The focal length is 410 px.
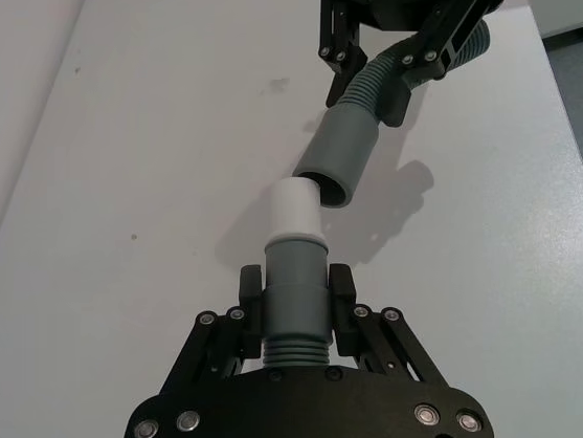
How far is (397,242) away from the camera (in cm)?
26.1

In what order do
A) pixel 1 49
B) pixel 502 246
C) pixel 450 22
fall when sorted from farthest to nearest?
pixel 1 49, pixel 502 246, pixel 450 22

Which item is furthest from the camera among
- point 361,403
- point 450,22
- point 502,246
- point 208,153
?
point 208,153

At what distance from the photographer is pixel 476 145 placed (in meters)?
0.297

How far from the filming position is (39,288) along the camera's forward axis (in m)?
0.289

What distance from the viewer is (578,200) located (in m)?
0.257

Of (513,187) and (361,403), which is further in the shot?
(513,187)

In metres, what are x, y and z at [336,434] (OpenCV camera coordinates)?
(0.010, 0.049, 0.092)

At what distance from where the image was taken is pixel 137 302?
0.881 feet

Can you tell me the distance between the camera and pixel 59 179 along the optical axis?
1.166 feet

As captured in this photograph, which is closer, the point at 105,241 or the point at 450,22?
the point at 450,22

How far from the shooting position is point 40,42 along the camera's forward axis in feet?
1.664

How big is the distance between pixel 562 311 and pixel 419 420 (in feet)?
0.553

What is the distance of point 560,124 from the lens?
0.295 m

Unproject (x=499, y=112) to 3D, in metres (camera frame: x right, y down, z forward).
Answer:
(0.155, -0.079, 0.311)

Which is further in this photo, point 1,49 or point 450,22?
point 1,49

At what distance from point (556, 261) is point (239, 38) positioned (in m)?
0.361

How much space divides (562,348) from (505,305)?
0.107 ft

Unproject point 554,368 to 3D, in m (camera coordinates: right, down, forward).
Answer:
(0.130, 0.074, 0.204)

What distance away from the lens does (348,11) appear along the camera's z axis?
8.06 inches

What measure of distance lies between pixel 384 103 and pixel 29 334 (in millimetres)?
265

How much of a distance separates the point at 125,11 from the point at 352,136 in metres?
0.494

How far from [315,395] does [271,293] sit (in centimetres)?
5.4
